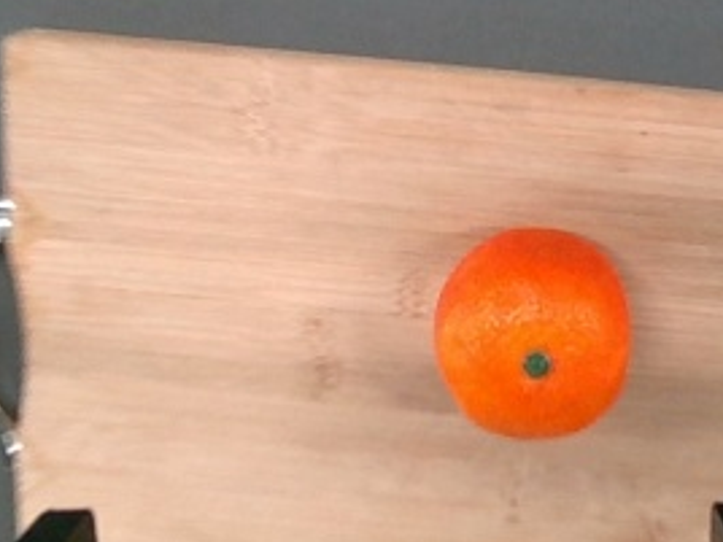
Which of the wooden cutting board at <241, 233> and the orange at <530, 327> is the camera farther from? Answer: The wooden cutting board lies farther out.
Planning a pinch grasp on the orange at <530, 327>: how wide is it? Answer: 6.2 cm wide.
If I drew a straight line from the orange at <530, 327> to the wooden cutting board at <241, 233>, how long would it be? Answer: Roughly 11.9 cm.
